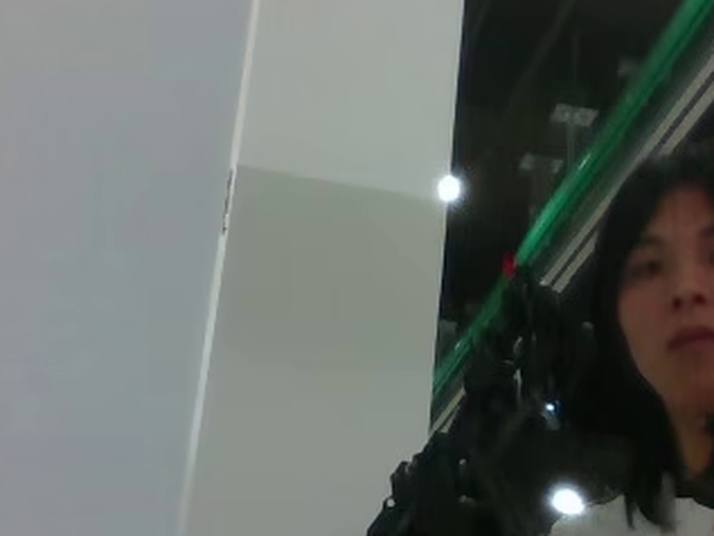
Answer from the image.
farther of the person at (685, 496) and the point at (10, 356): the person at (685, 496)
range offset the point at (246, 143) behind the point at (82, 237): 119.4 cm
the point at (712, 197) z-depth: 114.3 cm
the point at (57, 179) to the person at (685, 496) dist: 56.3 cm
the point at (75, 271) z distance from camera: 85.0 cm
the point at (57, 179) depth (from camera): 86.8 cm
